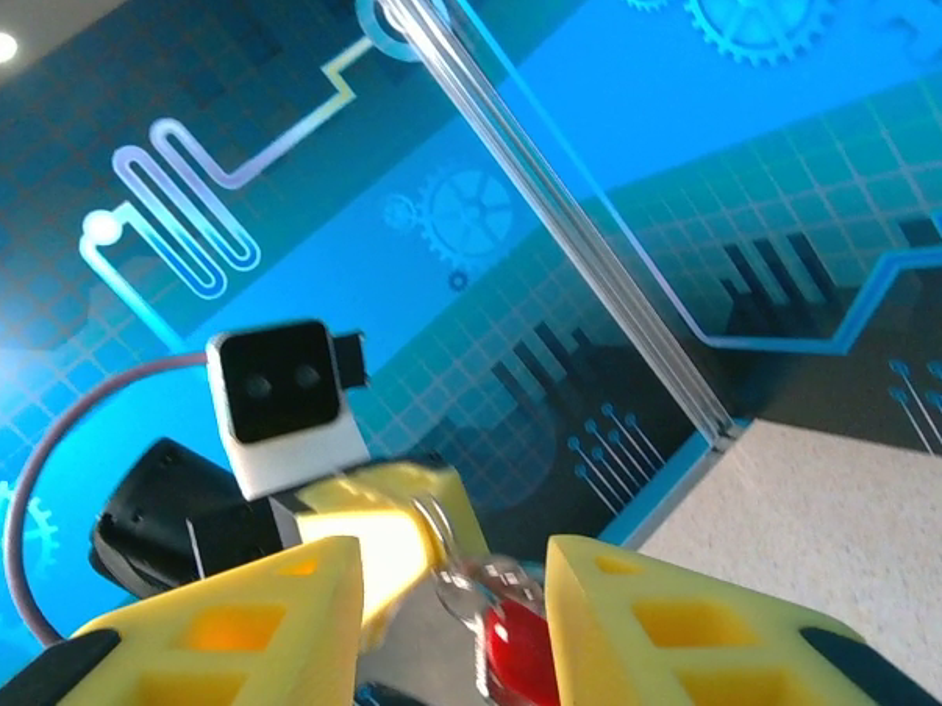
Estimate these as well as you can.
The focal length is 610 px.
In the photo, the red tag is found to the right of the gripper.
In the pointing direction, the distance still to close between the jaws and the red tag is 1.8 centimetres.
